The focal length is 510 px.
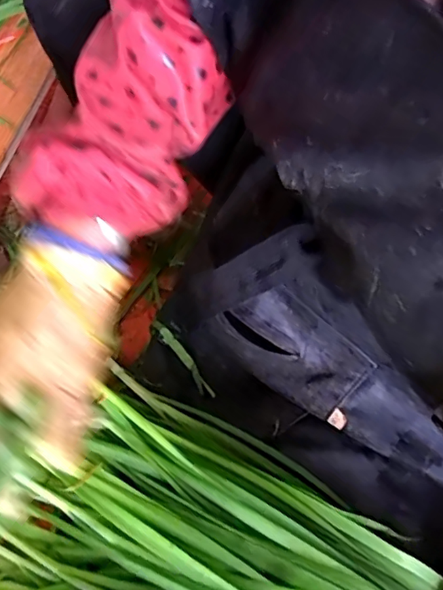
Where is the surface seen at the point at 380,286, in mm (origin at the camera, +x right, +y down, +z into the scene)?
(73, -7, 257)

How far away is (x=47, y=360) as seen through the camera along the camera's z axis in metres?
0.262

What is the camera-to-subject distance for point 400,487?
0.367 m

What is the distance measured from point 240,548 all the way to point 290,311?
0.488ft

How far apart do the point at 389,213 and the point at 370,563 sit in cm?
19.4

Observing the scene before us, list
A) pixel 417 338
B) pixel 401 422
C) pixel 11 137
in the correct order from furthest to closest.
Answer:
pixel 11 137 → pixel 401 422 → pixel 417 338

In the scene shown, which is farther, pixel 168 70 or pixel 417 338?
pixel 168 70

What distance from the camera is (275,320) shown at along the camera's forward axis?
380mm

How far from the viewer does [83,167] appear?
26.4 centimetres

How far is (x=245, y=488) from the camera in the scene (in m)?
0.330

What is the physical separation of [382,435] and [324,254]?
126 millimetres

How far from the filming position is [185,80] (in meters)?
0.294

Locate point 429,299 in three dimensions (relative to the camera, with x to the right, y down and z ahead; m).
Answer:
(0.086, -0.001, 0.238)

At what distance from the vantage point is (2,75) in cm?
52.8

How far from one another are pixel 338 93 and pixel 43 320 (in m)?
0.182

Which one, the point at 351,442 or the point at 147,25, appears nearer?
the point at 147,25

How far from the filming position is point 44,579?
30.6cm

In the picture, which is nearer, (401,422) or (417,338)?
(417,338)

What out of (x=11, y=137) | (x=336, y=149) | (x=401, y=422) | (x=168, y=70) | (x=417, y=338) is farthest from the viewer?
(x=11, y=137)

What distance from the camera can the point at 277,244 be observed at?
34.6cm

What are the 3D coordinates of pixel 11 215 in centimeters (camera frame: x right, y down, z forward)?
(-32.1, -12.3, 72.9)

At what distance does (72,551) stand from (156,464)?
68 mm

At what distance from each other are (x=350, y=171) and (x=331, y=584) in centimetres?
21.6
